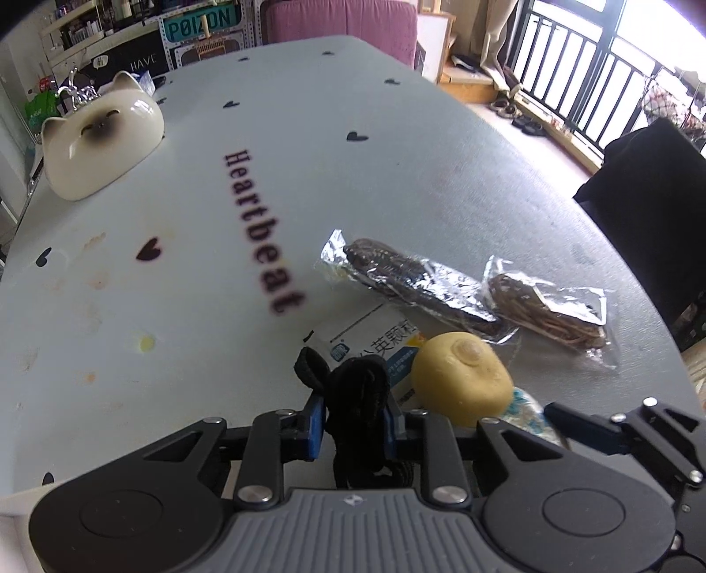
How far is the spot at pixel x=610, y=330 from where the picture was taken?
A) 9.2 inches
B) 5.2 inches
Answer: A
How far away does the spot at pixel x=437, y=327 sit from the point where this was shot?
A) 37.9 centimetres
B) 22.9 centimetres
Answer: B
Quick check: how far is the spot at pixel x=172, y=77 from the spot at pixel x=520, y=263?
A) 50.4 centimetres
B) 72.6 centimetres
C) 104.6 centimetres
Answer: B
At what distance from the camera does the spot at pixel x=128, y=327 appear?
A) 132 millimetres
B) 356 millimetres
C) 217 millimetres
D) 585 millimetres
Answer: C
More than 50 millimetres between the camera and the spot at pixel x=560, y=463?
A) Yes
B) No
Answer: A
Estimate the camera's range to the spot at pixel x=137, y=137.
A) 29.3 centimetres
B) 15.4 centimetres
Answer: A
